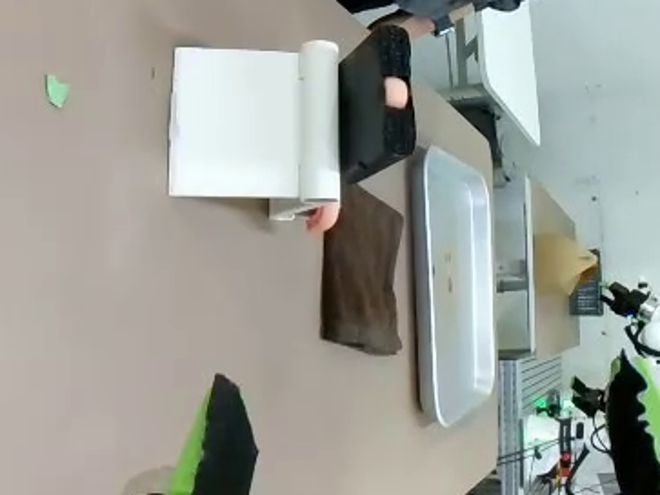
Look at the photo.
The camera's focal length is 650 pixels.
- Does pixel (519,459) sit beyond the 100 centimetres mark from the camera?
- Yes
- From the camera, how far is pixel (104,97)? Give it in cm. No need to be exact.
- 37 centimetres
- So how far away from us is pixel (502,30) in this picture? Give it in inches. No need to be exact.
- 58 inches
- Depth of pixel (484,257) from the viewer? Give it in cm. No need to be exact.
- 107 centimetres
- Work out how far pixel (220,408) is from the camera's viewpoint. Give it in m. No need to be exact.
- 0.13 metres
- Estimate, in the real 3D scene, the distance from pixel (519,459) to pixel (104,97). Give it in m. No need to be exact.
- 2.11 metres
